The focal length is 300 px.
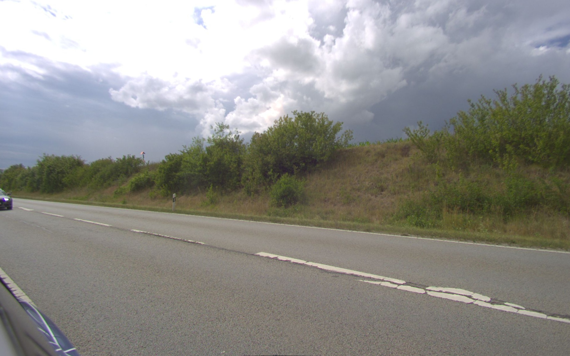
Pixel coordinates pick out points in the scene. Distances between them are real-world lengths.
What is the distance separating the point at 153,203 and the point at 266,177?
1021cm

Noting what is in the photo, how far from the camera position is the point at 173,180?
970 inches

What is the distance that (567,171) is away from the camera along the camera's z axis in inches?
411

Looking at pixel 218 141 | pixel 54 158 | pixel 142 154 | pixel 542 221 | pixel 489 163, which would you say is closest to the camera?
pixel 542 221

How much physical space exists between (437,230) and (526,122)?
26.5 ft

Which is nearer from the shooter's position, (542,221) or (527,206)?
(542,221)

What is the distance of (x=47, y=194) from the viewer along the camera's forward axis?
156 feet

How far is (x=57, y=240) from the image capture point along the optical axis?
8383 mm

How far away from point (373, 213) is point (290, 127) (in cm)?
937

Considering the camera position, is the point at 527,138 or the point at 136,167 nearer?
the point at 527,138

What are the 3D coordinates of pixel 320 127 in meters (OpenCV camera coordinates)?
(2.75, -3.36, 20.64)

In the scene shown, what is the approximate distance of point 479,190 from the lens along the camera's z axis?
34.4 feet

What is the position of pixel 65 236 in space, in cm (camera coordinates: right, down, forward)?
(-649, 175, 894)

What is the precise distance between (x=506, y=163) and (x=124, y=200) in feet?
88.8

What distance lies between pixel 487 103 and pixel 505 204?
6.51 meters

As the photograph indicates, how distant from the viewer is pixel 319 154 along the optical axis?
58.1ft

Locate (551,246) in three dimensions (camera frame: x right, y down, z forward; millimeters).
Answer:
(5687, 1423, 6217)

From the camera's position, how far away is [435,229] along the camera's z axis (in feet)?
32.8

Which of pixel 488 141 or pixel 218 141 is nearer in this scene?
pixel 488 141

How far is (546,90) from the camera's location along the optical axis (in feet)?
38.6

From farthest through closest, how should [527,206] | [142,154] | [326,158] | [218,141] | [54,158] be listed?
[54,158]
[142,154]
[218,141]
[326,158]
[527,206]

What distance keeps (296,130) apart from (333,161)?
3581 millimetres

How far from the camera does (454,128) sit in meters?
14.3
